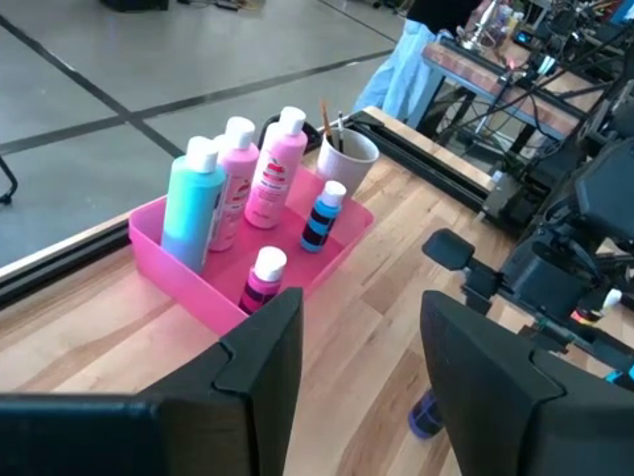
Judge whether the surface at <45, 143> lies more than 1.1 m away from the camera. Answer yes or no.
Yes.
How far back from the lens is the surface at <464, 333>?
0.079 m.
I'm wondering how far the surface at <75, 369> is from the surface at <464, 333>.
0.387 m.
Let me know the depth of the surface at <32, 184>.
1.653 m.
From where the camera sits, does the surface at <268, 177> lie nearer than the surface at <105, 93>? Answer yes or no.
Yes.
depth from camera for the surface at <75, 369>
0.370 m.
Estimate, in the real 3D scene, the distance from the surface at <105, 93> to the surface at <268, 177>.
2.180 m.
